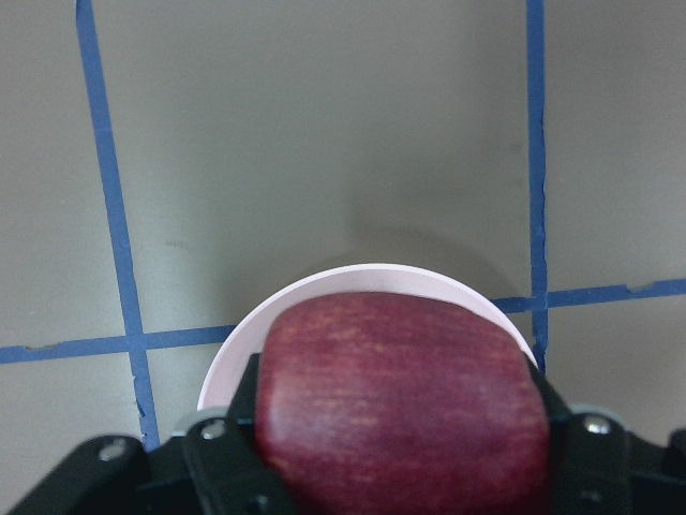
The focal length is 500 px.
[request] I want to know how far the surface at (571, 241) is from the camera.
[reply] 29.9 cm
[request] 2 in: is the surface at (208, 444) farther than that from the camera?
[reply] yep
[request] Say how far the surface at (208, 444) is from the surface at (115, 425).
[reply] 23.8 cm
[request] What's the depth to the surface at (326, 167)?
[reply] 28.5 cm
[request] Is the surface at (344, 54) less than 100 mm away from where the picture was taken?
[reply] nope
